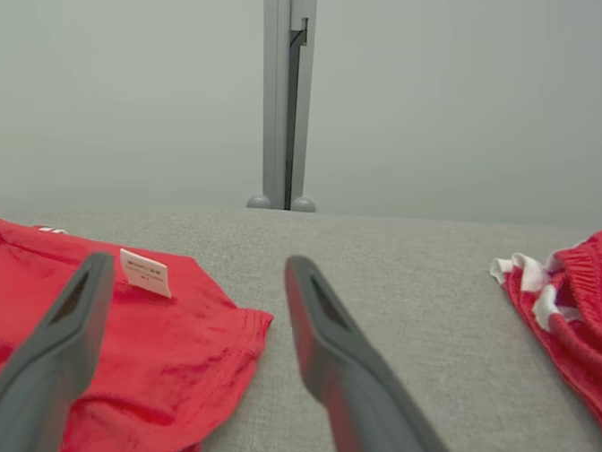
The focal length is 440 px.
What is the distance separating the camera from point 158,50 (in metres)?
0.617

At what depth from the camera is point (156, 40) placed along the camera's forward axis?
612 millimetres

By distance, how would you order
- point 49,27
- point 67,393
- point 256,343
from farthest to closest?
1. point 49,27
2. point 256,343
3. point 67,393

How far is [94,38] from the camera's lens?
0.612 meters

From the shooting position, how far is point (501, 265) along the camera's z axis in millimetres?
321

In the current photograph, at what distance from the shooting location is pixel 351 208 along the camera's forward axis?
718 mm

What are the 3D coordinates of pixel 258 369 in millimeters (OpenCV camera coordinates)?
(-22, 76, 228)

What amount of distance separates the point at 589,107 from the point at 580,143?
0.152 feet

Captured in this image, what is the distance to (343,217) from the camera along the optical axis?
16.60 inches

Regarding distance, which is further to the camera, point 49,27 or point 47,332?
point 49,27

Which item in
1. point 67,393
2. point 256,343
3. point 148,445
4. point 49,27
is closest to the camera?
point 67,393

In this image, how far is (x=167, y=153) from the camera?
2.274ft

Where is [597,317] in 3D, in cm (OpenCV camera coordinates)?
(14.6, 4.6, 24.9)

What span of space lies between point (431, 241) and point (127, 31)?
0.516m

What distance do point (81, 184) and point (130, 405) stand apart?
0.672m

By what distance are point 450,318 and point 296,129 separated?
44.6 centimetres

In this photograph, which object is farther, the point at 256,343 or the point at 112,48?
the point at 112,48

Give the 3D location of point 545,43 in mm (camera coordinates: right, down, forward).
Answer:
(286, -218, 593)

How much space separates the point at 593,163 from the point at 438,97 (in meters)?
0.222

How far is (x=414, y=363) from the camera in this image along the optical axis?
244 mm

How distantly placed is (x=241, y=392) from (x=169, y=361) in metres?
0.037

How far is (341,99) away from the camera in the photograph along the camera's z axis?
0.639m
